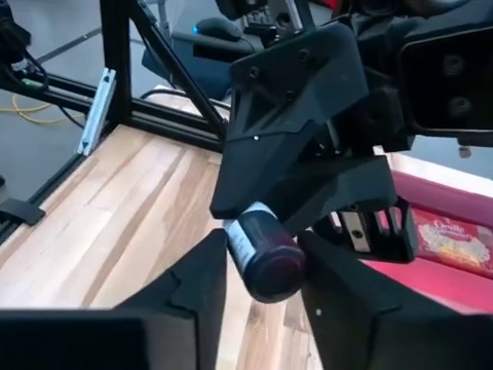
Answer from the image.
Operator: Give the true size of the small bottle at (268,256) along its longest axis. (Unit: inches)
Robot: 1.1 inches end to end.
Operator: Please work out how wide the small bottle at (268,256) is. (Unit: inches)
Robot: I'd estimate 0.7 inches.
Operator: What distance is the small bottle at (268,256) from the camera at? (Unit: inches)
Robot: It's roughly 3.5 inches from the lens.
